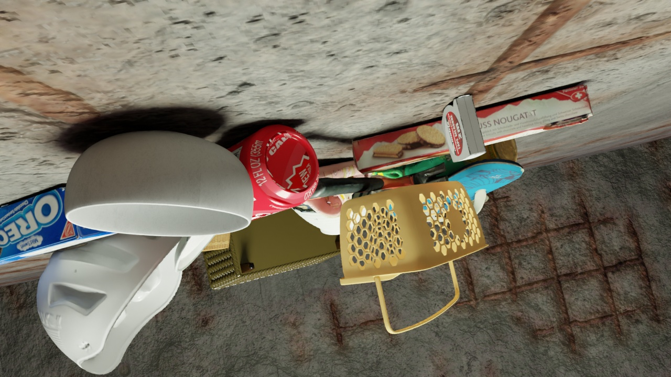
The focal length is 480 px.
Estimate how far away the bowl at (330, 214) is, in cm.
93.9
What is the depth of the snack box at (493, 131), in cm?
58.8
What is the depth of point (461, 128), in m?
0.49
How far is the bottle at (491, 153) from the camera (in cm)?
78.4
